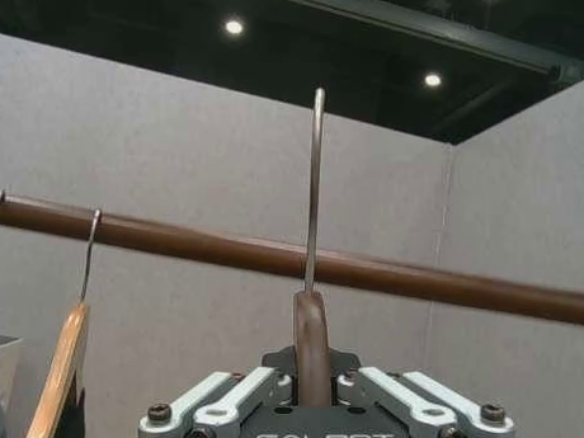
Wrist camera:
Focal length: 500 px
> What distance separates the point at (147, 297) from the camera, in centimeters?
Around 92.5cm.
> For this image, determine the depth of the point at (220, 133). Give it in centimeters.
I'd estimate 97.7cm.
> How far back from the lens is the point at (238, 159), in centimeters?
The camera is 97.6cm from the point at (238, 159).
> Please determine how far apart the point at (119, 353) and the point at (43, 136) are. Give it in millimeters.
About 426mm.
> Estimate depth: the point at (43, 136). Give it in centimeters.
The point at (43, 136) sits about 92.0cm away.
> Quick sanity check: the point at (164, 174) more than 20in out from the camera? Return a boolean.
true
